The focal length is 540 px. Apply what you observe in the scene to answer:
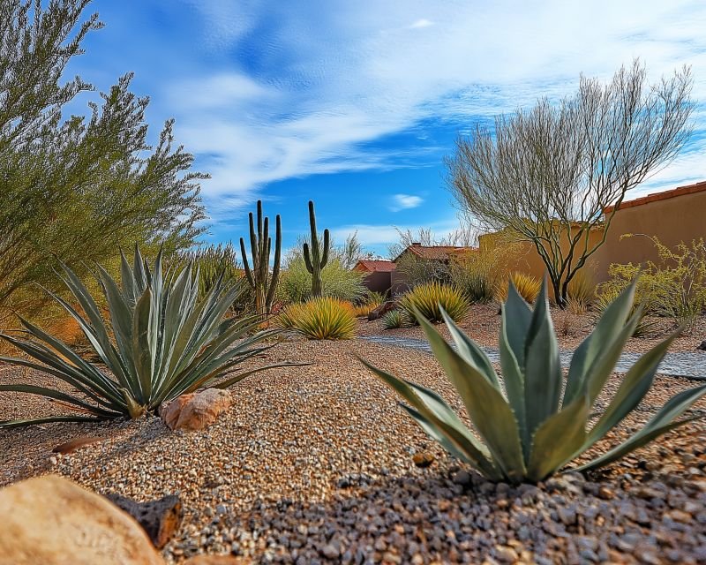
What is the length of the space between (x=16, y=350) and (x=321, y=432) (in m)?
7.25

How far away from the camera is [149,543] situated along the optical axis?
1997mm

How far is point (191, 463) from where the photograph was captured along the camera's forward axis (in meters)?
3.03

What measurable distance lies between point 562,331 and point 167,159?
7.88 m

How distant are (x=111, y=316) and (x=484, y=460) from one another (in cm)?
301

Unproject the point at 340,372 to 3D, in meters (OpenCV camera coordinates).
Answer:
(-0.12, 0.85, 5.05)

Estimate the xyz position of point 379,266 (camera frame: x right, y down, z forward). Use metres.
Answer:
(1.50, -0.94, 30.95)

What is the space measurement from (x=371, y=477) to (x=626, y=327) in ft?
4.40

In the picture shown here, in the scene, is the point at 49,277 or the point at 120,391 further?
the point at 49,277

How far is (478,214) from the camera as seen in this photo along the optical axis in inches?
661

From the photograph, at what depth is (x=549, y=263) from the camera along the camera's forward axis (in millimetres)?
15312

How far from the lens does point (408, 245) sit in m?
24.4

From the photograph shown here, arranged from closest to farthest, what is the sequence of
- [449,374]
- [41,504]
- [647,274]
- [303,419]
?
[41,504], [449,374], [303,419], [647,274]

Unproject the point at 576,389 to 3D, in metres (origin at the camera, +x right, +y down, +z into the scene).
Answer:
(1.02, 0.49, 2.44)

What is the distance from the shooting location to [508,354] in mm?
2410

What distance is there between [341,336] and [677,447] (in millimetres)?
7402

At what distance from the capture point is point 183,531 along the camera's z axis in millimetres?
2336

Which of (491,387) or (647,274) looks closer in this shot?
(491,387)

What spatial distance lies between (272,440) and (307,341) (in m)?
5.99

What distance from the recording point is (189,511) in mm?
2506

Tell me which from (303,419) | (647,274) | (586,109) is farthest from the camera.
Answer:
(586,109)

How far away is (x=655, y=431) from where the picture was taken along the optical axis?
7.10 feet

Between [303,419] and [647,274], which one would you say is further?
[647,274]
